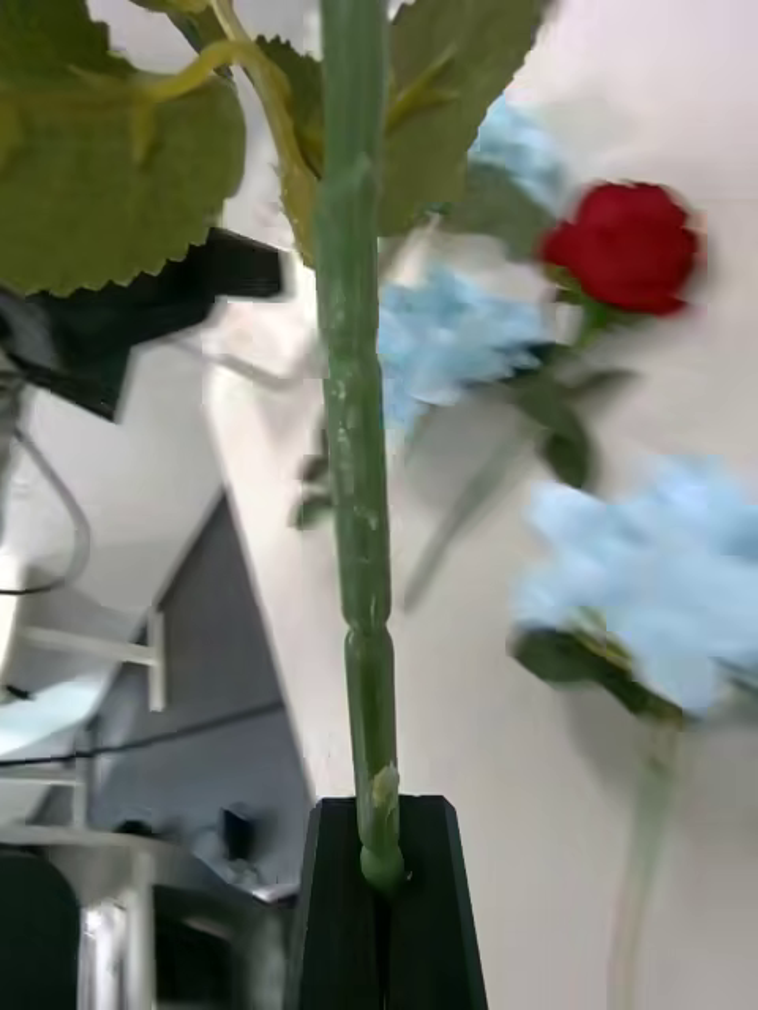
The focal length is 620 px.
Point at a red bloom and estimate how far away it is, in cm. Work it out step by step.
Location: (632, 246)
Edge pixels: (564, 222), (695, 266)
Span in the image = √((695 - 564)² + (266 - 222)²) = 138 px
True span ≈ 7.5 cm
Depth = focal length · true span / span in the image = 620 · 7.5 / 138 = 33.7 cm
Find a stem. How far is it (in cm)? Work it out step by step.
Location: (656, 783)
Edge pixels: (627, 862), (655, 867)
Span in the image = √((655 - 627)² + (867 - 862)²) = 28 px
True span ≈ 1.2 cm
Depth = focal length · true span / span in the image = 620 · 1.2 / 28 = 26.6 cm
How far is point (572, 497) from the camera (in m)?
0.255
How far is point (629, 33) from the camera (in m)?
0.456
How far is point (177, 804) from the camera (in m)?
2.395
